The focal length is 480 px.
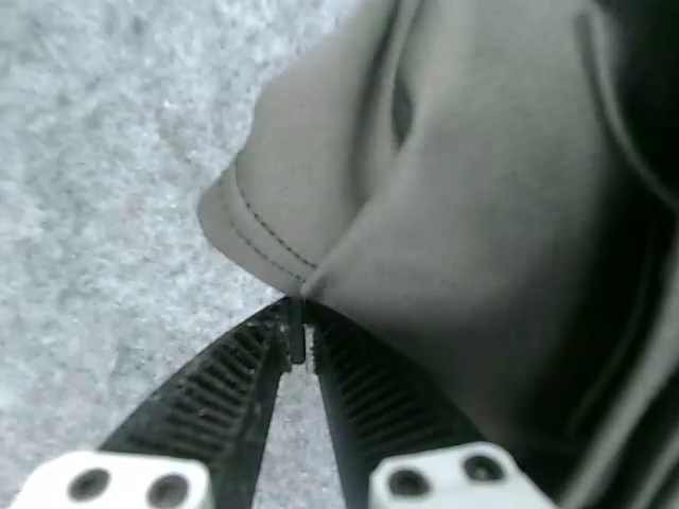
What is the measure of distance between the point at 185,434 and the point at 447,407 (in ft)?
0.159

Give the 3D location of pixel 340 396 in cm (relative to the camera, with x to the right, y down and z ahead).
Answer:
(0.1, 2.9, 9.6)

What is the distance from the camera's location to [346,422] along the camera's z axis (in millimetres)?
90

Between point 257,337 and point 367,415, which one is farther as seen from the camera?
point 257,337

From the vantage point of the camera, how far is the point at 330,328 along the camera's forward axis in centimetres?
11.8

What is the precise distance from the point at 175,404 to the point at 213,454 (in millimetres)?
15

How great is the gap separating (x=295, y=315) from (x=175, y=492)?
5.8cm

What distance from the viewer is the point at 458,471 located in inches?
2.95

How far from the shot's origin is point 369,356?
4.21 inches

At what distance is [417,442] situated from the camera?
0.084 m

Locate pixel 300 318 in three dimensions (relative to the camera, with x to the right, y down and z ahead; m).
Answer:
(-0.009, 0.019, 0.128)

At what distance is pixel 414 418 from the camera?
9.0cm

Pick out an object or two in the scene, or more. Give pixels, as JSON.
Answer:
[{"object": "shirt", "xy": [467, 212]}]

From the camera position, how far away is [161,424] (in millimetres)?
87

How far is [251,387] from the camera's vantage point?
0.097 metres
